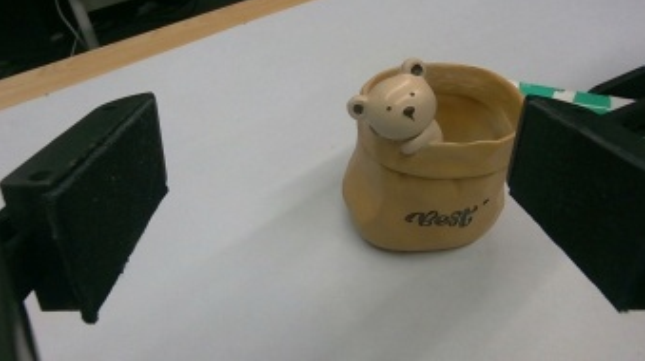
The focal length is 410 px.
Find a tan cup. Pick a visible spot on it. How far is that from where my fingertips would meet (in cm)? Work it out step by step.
Where the fingertips would meet: at (326, 115), depth ≈ 10.8 cm
Tan cup: at (425, 198), depth ≈ 18.9 cm
Ahead = object depth - fingertip depth = 18.9 - 10.8 = 8.1 cm
Right of the fingertips ≈ 4.9 cm
Down from the fingertips ≈ 3.4 cm
Distance = √(ahead² + right² + down²) = √(8.1² + 4.9² + 3.4²) = 10.1 cm
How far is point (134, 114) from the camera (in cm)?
8.5
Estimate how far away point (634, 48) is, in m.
0.371
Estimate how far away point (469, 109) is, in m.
0.226
